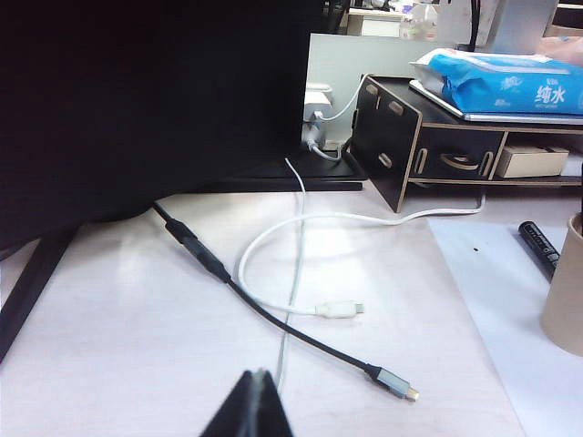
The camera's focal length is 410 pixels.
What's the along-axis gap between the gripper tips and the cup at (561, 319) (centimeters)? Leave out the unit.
17.8
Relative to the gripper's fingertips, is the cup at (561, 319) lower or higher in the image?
higher
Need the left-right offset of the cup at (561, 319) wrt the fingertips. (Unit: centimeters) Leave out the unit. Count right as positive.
20.8
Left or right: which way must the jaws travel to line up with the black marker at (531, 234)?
right
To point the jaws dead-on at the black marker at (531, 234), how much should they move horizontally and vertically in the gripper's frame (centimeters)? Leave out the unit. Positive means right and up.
(25.8, -15.3)
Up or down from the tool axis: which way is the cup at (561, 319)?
down
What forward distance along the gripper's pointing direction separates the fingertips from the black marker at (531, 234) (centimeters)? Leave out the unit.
32.4
